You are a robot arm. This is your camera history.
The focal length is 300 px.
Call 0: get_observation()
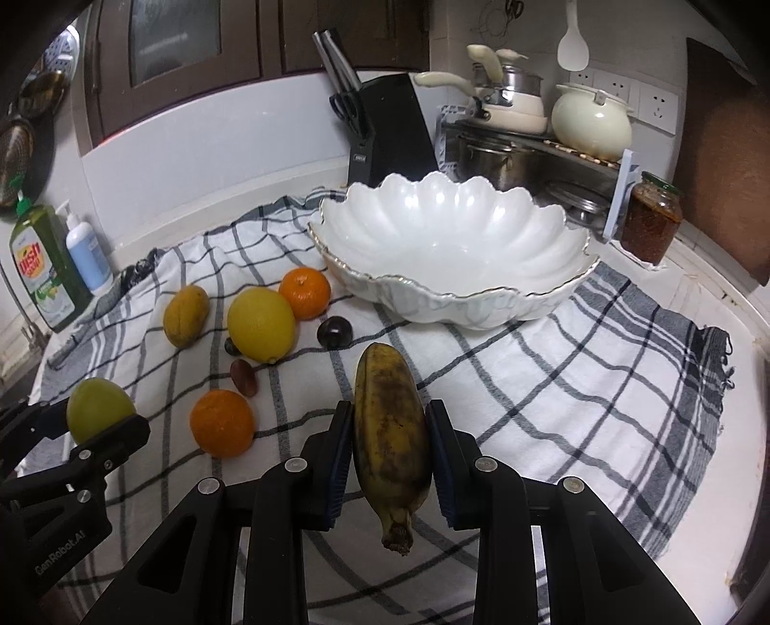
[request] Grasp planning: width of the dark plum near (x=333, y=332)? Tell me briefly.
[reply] About 2.9 centimetres, judging by the image.
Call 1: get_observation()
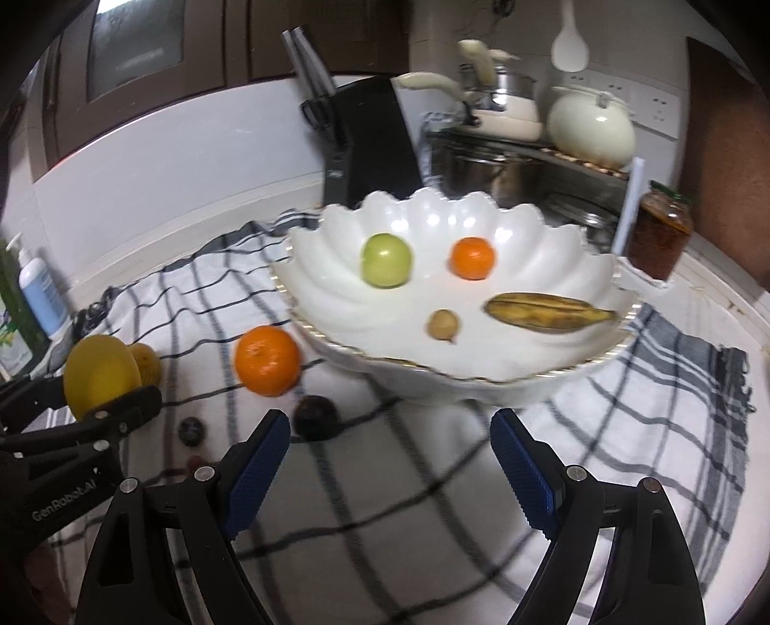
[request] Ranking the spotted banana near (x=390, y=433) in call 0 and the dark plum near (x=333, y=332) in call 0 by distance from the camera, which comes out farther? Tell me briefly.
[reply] the dark plum
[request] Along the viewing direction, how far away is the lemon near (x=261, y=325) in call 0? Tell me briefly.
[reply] It's roughly 20.2 centimetres from the lens.
